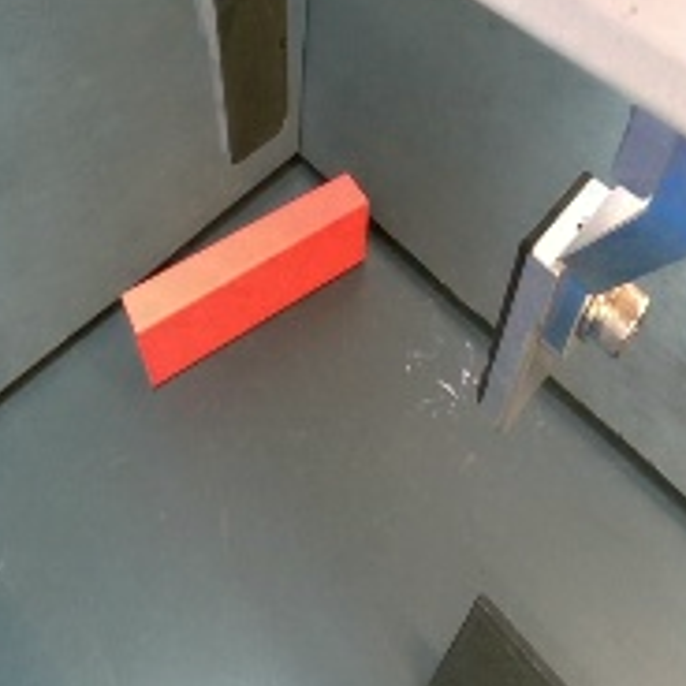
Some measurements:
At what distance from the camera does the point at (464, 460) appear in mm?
322 mm

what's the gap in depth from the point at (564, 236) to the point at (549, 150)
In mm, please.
227 mm

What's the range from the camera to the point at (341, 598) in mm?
284 mm

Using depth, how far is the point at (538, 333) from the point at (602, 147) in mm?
246 mm

